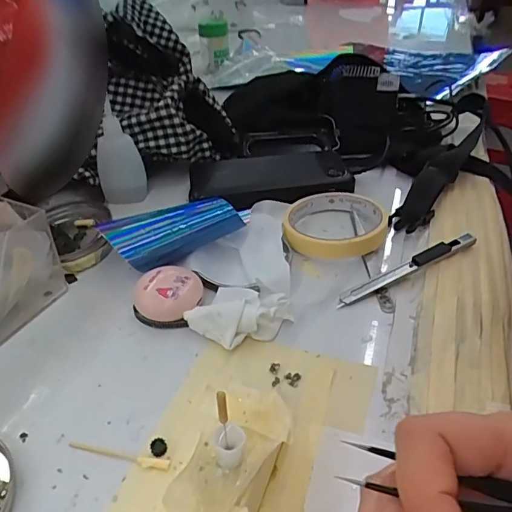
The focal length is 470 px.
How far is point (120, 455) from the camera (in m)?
0.253
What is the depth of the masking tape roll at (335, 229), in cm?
40.7
